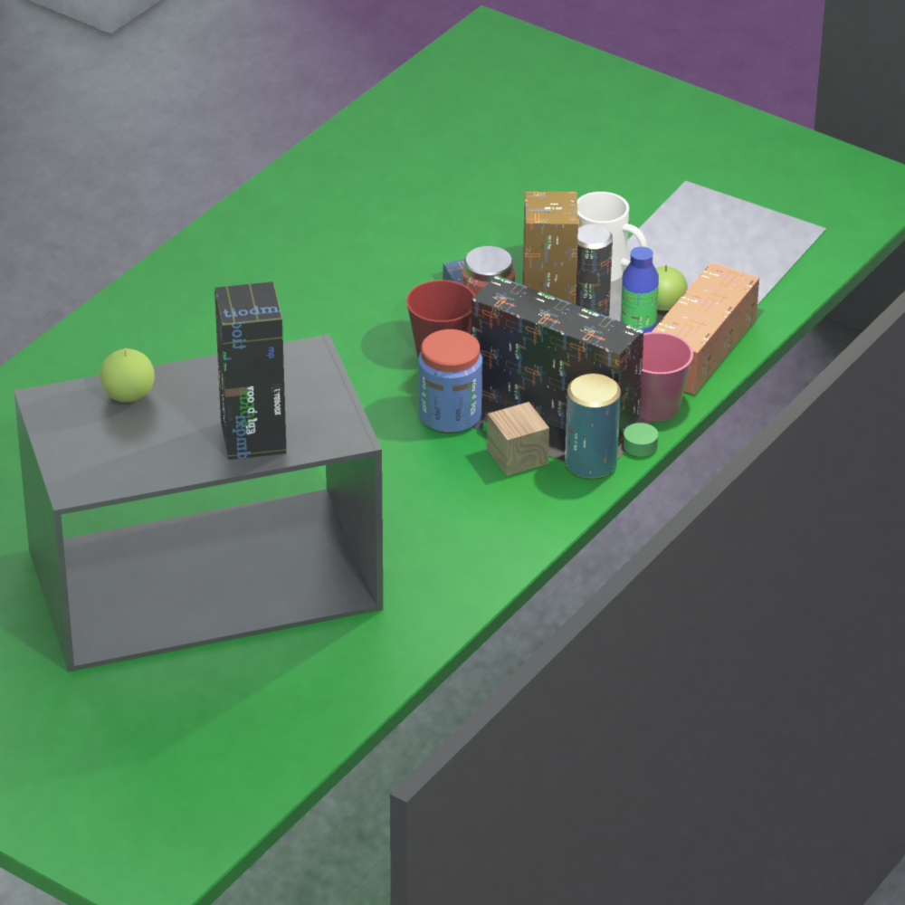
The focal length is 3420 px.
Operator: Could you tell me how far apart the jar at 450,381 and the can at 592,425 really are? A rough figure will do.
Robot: Around 0.2 m.
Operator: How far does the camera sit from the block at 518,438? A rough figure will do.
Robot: Around 4.3 m.
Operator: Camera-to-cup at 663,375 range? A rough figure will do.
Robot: Around 4.3 m.
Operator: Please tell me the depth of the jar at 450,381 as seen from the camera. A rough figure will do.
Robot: Around 4.3 m.
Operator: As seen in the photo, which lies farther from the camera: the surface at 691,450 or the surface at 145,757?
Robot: The surface at 691,450.
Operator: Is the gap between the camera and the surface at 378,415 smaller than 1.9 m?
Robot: No.
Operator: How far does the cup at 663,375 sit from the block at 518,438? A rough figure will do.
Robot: Around 0.2 m.
